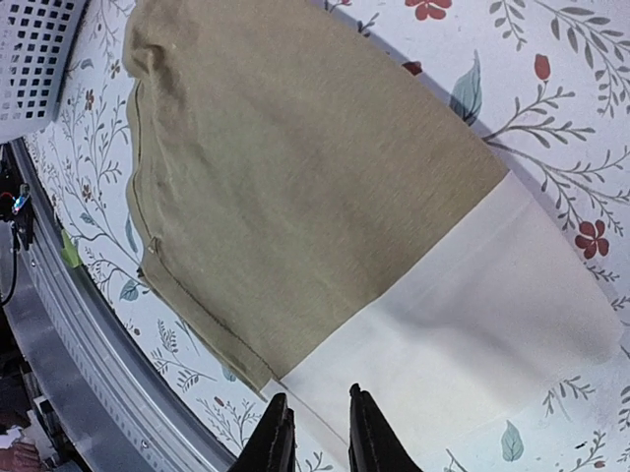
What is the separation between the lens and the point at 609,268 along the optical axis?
3.45 inches

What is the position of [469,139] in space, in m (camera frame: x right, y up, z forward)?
(0.052, 0.033, 0.105)

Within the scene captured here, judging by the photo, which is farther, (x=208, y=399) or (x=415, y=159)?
(x=208, y=399)

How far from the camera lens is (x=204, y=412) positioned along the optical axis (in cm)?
20.3

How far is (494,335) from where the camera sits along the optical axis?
0.365 feet

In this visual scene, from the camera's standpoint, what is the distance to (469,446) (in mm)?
121

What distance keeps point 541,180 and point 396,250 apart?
0.06m

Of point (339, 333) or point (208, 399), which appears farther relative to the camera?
point (208, 399)

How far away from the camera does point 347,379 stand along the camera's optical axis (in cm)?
14.4

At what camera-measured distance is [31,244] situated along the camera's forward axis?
0.34 m

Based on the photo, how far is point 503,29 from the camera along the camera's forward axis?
0.301ft

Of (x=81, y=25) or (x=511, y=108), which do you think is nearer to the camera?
(x=511, y=108)

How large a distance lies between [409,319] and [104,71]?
265mm

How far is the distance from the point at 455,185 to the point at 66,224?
1.079 ft

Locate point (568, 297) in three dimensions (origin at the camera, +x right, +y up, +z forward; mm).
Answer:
(91, -23, 96)

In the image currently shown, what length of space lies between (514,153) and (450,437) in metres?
0.12

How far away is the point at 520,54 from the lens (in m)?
0.09
